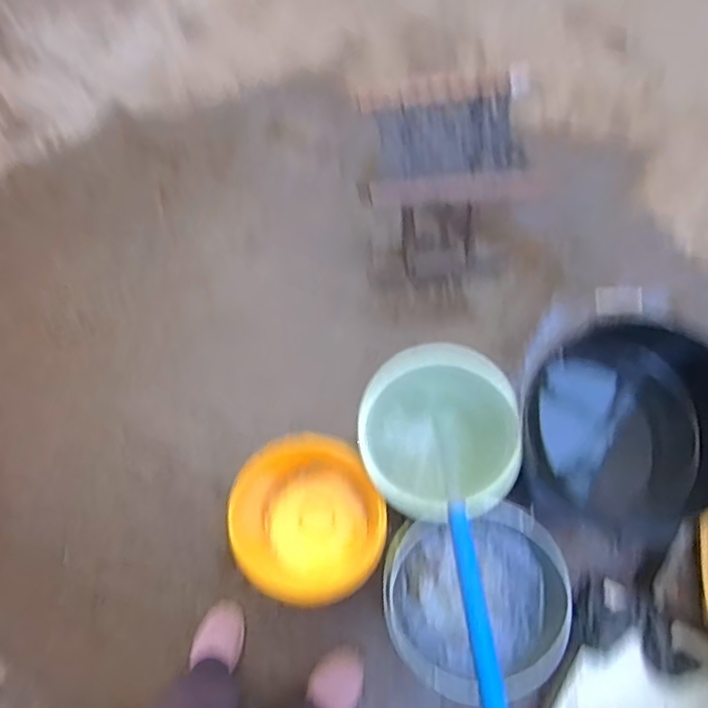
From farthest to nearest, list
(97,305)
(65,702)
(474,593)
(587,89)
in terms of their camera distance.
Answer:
(587,89) > (97,305) > (65,702) > (474,593)

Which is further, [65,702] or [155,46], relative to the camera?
[155,46]

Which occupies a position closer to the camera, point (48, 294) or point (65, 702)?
point (65, 702)

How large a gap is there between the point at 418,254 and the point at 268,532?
698 mm

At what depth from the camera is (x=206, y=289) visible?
1.35 meters

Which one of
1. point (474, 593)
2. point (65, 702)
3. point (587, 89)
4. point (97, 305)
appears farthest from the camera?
point (587, 89)

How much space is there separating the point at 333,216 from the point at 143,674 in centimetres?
106.4

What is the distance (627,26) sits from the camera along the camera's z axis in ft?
5.17

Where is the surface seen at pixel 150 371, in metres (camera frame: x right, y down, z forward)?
(-0.463, 0.043, 1.311)

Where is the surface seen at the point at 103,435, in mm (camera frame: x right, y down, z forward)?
(-563, 184, 1275)

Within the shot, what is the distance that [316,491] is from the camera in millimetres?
1216

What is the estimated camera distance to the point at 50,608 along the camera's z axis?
3.720 feet

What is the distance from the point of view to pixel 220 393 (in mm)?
1299

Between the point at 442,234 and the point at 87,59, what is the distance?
3.326 feet

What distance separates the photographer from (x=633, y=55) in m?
1.57

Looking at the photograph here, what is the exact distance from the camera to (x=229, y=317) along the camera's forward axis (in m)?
1.33

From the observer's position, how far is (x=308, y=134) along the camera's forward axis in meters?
1.44

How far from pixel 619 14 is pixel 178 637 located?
70.59 inches

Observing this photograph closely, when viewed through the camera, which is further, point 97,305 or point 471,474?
point 97,305

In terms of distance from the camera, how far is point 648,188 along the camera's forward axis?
145.0cm

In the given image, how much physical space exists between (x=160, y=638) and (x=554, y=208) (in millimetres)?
1319

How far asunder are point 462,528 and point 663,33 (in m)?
1.44

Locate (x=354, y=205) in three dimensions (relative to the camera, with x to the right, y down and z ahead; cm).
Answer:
(-0.1, -33.3, 138.9)
